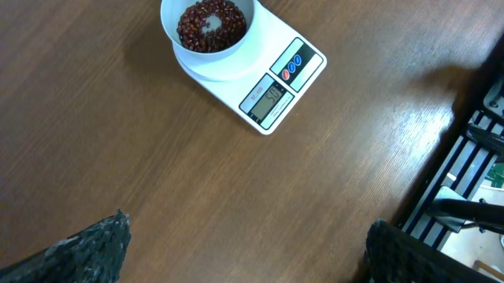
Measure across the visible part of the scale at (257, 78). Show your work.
True span: about 15.4 cm
Edge pixels: (213, 95), (276, 16)
Span in the image = sqrt((276 - 213)^2 + (95 - 16)^2) = 101 px
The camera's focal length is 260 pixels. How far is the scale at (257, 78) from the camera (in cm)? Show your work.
Depth = focal length * true span / span in the image = 260 * 15.4 / 101 = 39.6 cm
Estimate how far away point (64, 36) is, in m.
0.411
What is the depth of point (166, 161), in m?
0.385
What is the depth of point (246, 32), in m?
0.355
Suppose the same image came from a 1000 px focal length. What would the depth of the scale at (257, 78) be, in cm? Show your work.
Depth = focal length * true span / span in the image = 1000 * 15.4 / 101 = 152.5 cm
